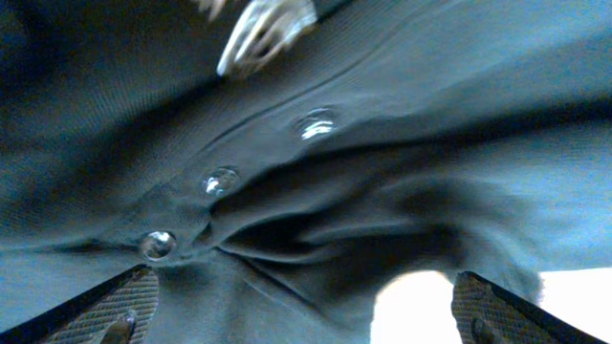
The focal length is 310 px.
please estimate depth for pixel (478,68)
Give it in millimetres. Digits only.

98

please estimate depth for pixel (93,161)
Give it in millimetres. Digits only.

103

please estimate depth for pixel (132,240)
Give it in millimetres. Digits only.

127

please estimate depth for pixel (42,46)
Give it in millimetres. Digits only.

78

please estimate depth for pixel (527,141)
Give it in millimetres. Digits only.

116

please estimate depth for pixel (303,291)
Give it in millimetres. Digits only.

156

